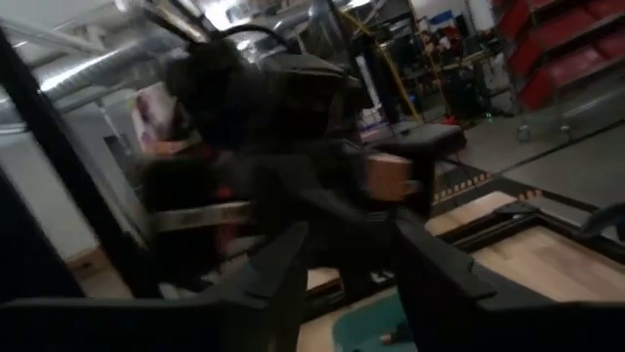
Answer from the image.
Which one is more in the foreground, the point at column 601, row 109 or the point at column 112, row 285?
point at column 601, row 109
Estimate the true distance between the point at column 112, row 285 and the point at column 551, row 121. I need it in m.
4.86
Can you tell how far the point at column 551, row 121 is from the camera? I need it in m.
3.05
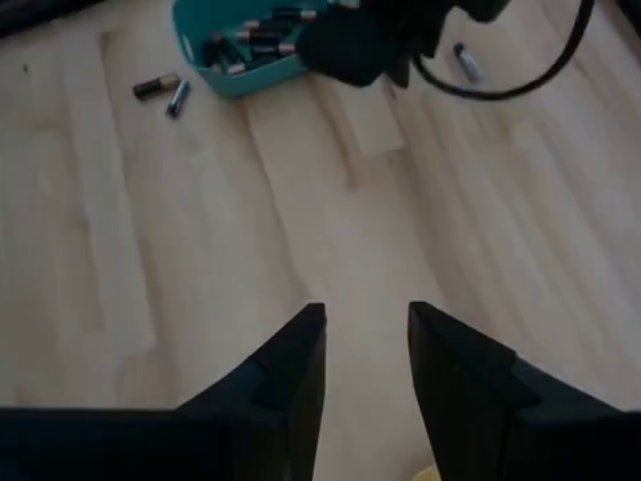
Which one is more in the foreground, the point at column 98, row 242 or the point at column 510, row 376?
point at column 510, row 376
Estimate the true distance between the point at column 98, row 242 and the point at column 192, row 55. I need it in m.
0.21
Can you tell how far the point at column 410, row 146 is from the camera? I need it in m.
0.41
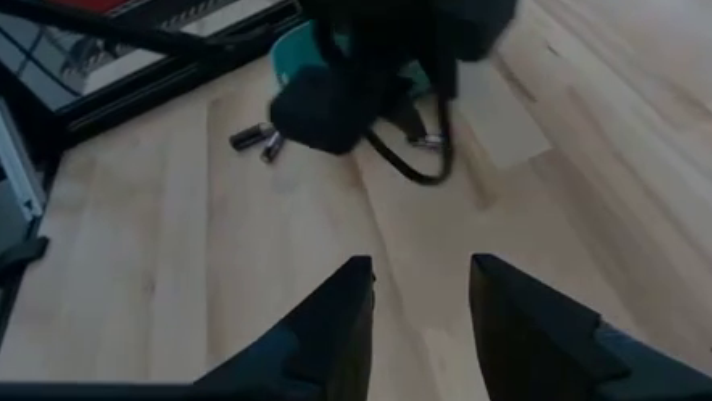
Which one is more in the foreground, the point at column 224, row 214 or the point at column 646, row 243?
point at column 646, row 243
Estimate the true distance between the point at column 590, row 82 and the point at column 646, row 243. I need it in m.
0.15
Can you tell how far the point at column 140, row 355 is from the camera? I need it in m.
0.38
